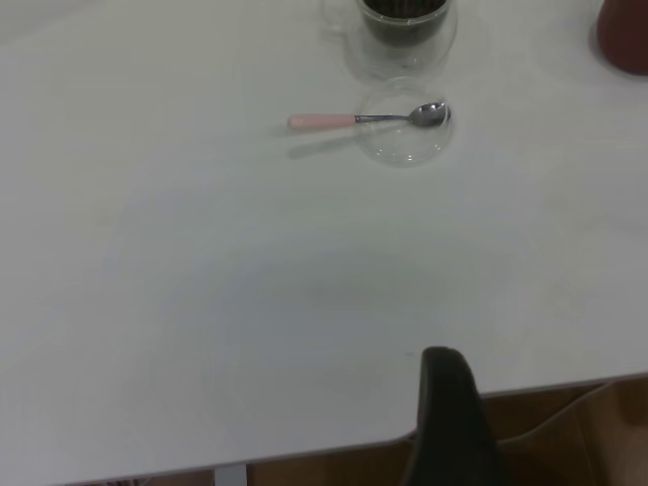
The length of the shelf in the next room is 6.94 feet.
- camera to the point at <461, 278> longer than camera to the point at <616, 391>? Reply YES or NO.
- NO.
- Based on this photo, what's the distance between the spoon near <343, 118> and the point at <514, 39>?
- 18.5 cm.
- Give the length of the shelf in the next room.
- The shelf in the next room is 6.94 feet long.
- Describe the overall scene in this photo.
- A white tabletop is seen from above, with a clear glass mug of dark contents near the top edge and a small clear dish holding a pink-handled spoon beside it. Part of a dark red object shows in the upper right corner. A dark gripper part reaches in from the bottom, where brown material is visible below the table's edge.
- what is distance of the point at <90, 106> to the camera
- 59.0 cm.
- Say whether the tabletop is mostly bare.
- Yes, it is mostly bare.
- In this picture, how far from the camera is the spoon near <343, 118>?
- 55.5 cm.
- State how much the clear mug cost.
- Can't tell from the photo.
